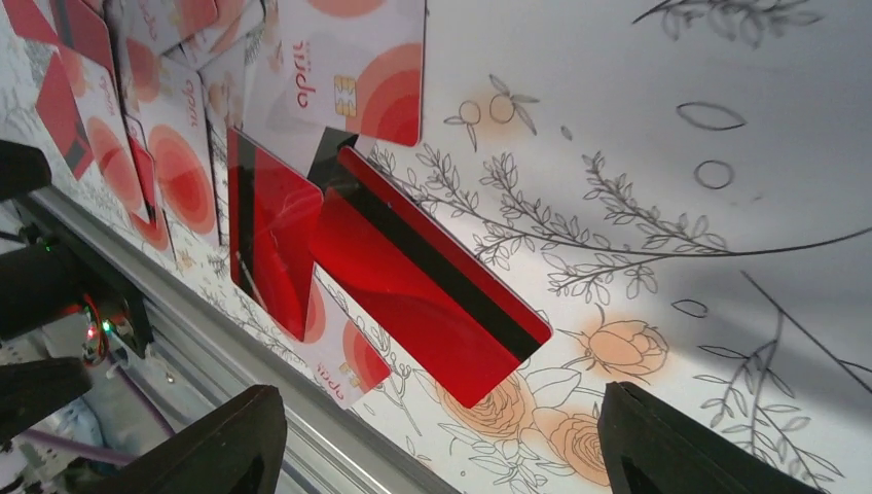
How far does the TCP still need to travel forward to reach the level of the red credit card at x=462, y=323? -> 46 mm
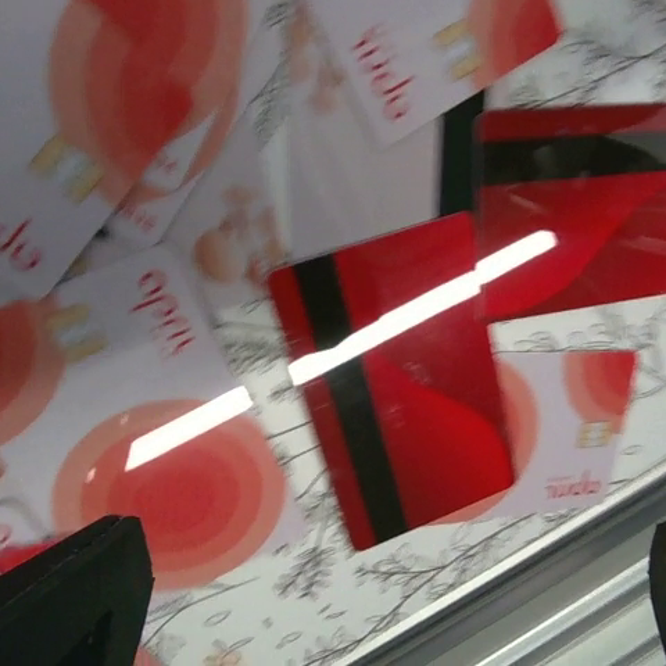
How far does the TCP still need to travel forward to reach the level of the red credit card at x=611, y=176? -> 93 mm
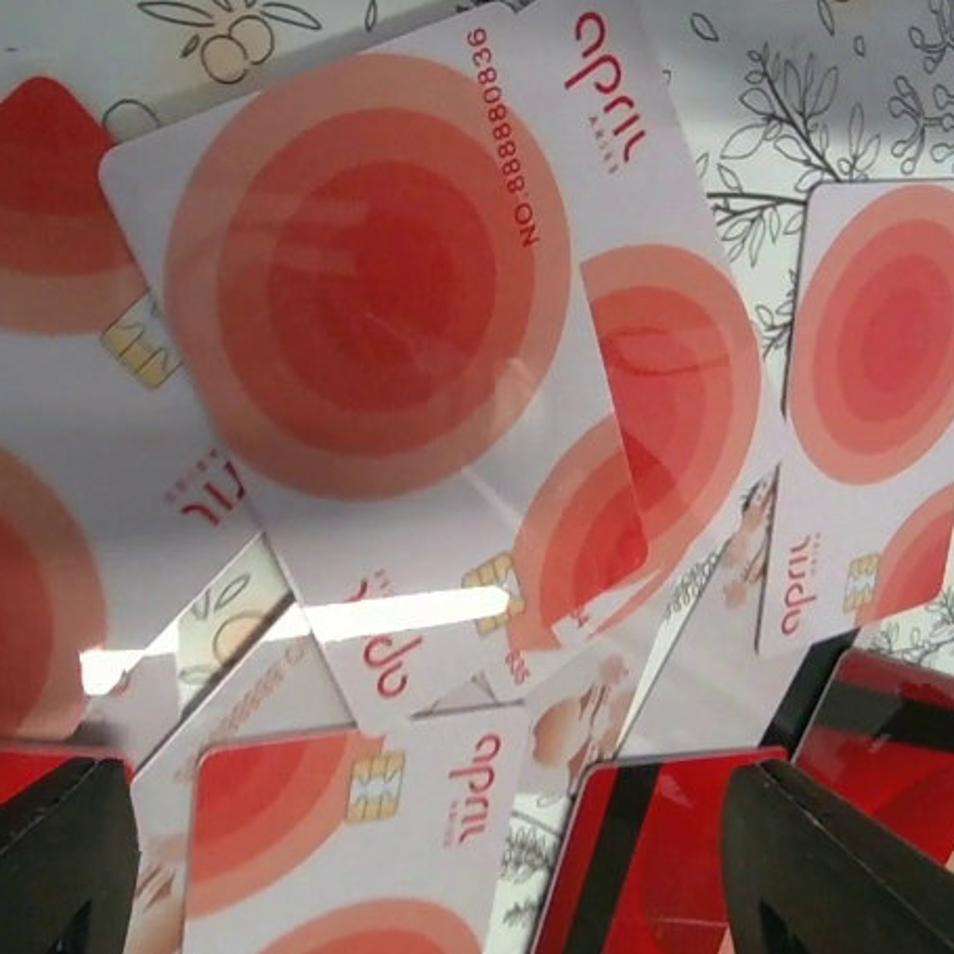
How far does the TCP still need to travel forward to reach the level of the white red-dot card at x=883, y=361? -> 86 mm
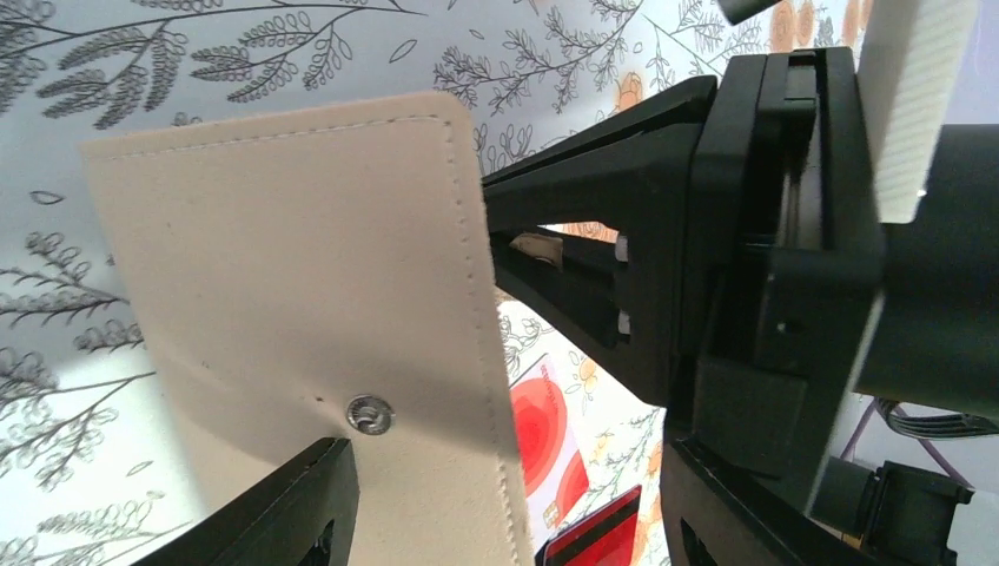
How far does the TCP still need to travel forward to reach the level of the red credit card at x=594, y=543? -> 111 mm
